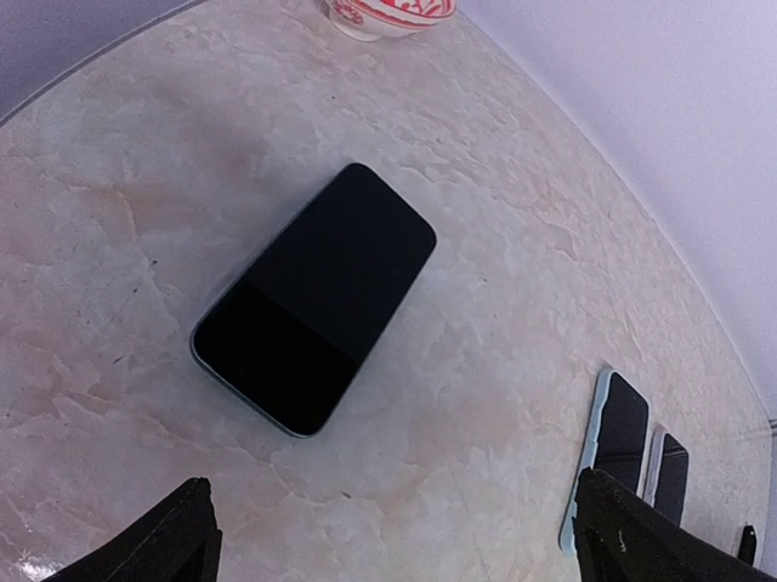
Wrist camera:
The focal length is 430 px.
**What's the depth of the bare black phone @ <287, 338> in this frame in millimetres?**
186 millimeters

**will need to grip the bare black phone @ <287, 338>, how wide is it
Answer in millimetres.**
69 millimeters

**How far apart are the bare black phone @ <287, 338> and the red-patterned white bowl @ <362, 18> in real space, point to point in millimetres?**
219 millimeters

